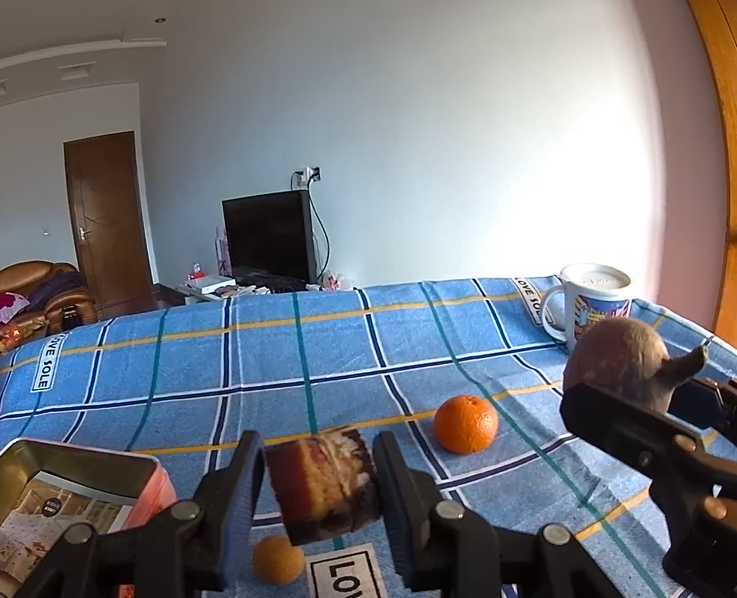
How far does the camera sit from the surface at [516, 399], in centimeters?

29.7 cm

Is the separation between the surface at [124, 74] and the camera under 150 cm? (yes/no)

no

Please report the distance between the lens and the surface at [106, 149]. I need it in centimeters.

317.0 cm

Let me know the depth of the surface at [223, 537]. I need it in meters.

0.060 m

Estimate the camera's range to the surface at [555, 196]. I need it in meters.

1.029 m

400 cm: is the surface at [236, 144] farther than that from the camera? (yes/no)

no

